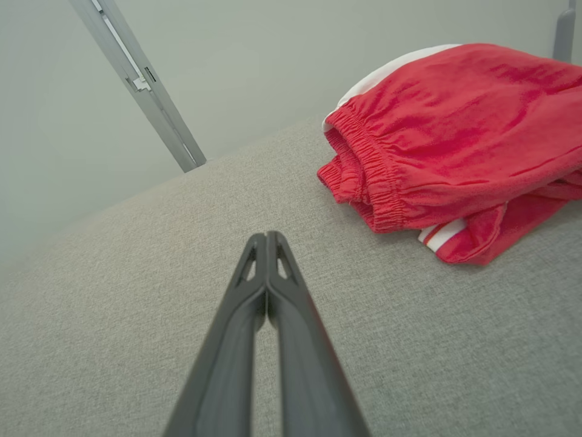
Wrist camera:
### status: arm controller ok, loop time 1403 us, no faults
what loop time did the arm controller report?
1403 us

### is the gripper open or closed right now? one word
Closed

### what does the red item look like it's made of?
It looks like soft fabric with gathered elastic edges.

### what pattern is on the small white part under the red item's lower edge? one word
Stripes

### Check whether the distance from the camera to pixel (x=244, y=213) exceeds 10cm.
Yes.

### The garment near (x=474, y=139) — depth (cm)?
20.8cm.

